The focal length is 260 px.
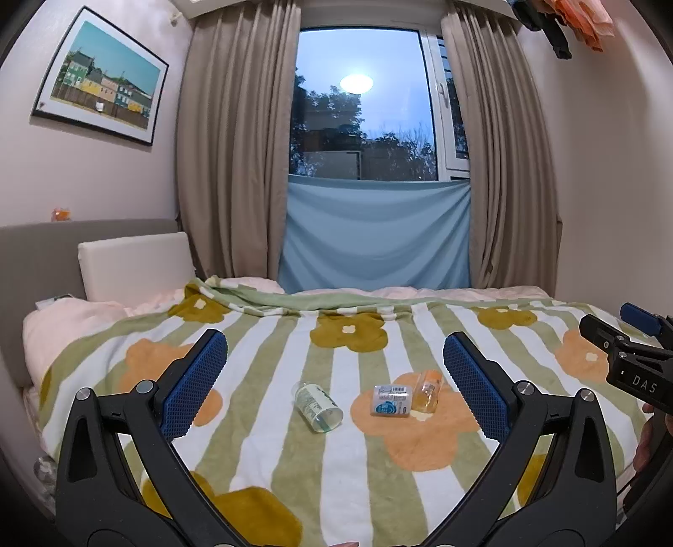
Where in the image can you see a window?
(361, 105)

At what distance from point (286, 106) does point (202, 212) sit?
0.684 meters

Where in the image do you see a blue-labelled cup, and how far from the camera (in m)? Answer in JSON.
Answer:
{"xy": [390, 401], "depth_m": 0.428}

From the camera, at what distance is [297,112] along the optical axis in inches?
53.08

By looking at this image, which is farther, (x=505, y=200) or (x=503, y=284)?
(x=503, y=284)

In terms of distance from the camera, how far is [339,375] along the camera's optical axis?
0.584m

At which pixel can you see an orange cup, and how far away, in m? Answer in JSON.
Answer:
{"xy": [427, 391], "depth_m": 0.435}

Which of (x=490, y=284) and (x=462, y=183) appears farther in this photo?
(x=462, y=183)

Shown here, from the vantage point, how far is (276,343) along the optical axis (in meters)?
0.708

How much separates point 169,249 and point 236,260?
335 mm

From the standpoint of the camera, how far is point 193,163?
114.3cm

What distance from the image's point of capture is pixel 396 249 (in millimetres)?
1394

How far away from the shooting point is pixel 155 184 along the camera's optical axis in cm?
105.0

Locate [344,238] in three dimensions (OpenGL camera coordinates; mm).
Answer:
(45, 113, -1391)

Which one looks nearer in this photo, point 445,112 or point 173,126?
point 173,126

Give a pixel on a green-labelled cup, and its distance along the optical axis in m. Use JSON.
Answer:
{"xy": [318, 407], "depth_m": 0.398}

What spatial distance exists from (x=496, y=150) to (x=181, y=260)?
5.556 feet

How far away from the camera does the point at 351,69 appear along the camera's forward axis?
1.301 m

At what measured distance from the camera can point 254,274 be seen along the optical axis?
1.215 metres

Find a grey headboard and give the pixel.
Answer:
[52, 256]

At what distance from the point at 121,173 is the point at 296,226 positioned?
0.962 meters

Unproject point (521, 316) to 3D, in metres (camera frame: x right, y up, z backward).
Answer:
(0.653, -0.199, -0.727)
